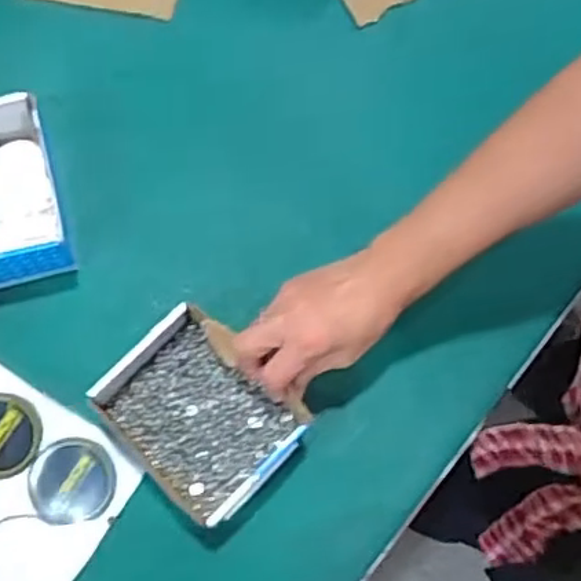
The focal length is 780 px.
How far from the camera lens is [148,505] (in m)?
0.60

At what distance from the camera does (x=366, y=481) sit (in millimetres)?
639

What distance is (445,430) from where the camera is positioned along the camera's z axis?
0.65m

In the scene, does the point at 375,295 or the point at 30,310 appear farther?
the point at 30,310

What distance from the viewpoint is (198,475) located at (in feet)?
1.92

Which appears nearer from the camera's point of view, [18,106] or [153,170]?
[18,106]

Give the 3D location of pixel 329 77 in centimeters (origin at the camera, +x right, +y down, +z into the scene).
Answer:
(3.5, -19.5, 72.0)

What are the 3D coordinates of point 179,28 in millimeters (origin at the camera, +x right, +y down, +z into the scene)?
(-103, -241, 712)

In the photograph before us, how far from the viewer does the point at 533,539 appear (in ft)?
2.09

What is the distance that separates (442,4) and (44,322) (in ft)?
1.50

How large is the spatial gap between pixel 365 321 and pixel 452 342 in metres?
0.15

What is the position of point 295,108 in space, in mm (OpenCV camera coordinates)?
(3, -168, 720)

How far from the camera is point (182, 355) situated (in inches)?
23.92

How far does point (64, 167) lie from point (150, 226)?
3.68 inches

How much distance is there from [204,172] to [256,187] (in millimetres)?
51

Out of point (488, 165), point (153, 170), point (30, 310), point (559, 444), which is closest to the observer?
point (488, 165)

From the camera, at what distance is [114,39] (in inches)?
27.81

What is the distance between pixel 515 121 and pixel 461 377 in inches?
9.29

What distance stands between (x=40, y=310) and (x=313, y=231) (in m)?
0.26

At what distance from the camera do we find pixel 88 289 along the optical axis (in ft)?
2.12

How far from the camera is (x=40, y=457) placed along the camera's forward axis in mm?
600

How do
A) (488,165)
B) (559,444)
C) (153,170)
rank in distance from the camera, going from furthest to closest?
(153,170)
(559,444)
(488,165)
